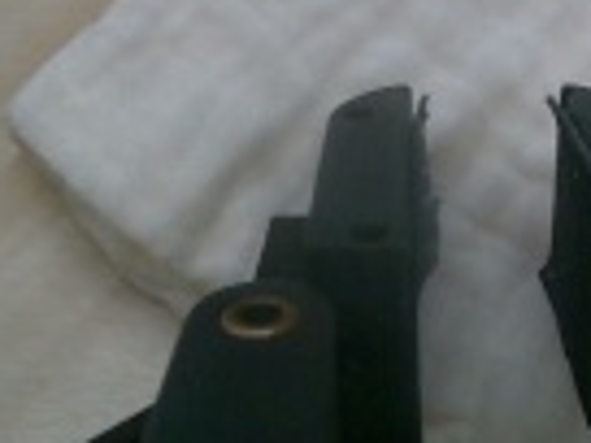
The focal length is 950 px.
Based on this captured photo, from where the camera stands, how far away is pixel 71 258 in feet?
0.357

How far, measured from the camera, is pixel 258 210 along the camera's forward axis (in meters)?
0.095

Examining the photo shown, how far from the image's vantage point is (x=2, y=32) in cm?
12.5

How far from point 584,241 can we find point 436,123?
0.025m

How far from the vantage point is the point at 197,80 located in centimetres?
10.0

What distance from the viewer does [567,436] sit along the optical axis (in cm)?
8.8

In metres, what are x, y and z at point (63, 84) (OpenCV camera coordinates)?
(-0.025, -0.015, 0.103)

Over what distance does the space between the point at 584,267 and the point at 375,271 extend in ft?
0.074

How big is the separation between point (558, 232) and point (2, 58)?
2.91 inches

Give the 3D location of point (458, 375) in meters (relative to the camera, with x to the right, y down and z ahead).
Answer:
(0.016, 0.014, 0.090)

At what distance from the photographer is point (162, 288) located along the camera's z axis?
0.314 ft

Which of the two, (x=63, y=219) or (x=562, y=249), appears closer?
(x=562, y=249)

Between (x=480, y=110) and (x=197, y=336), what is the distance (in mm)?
49

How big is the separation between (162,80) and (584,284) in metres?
0.047

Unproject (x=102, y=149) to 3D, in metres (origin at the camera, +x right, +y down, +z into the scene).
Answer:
(-0.019, -0.007, 0.096)

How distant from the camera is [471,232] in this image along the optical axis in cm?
9.7

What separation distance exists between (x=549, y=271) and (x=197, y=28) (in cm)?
4.6

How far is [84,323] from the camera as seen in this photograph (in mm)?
111

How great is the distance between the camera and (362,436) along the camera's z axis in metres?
0.074
